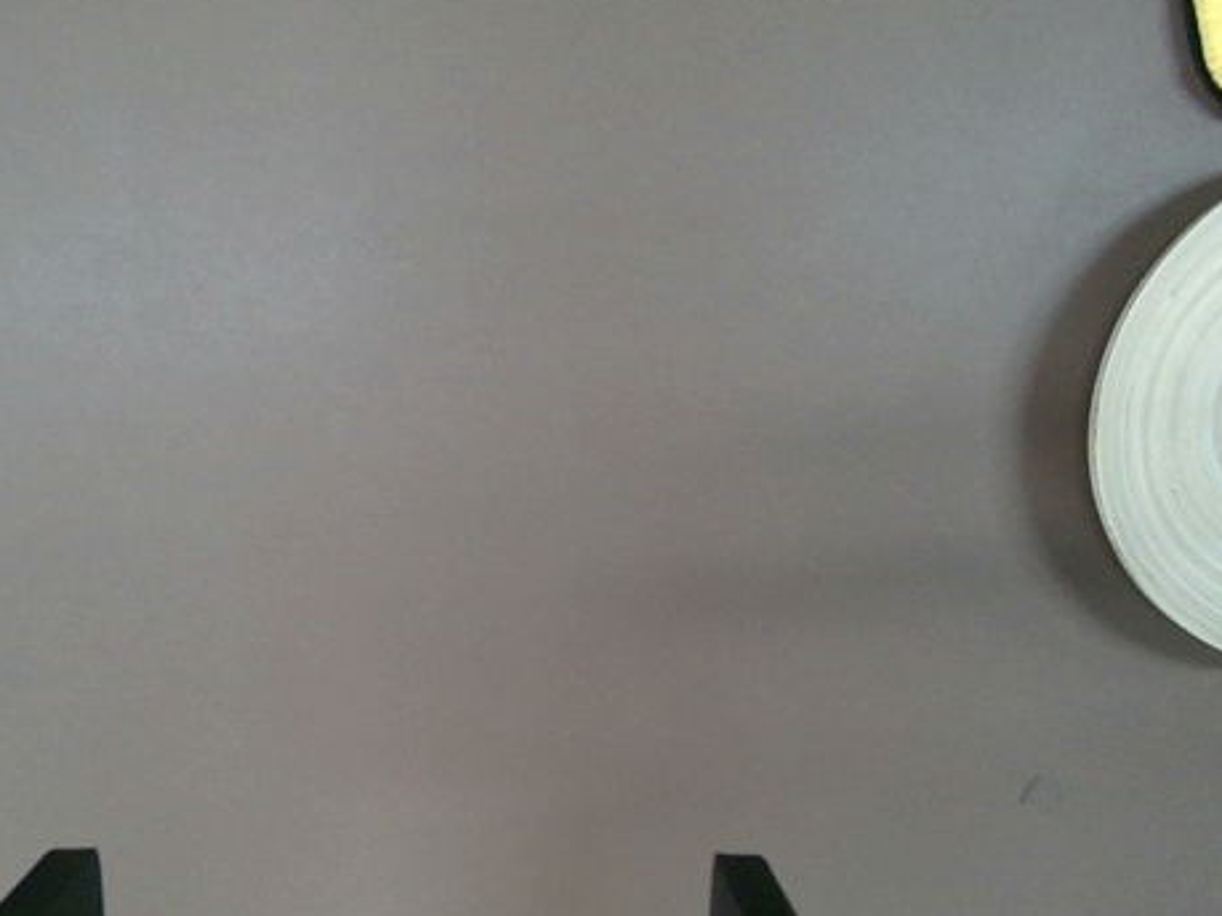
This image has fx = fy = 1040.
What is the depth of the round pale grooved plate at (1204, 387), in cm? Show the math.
True size ≈ 23.8 cm
Opposite edges: (1202, 217), (1202, 637)
Size in pixels = 637 - 217 = 420 px
Depth = focal length · true size / size in pixels = 1040 · 23.8 / 420 = 58.9 cm
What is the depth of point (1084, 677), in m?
0.642
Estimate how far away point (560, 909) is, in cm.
68.3
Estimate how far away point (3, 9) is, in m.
0.592
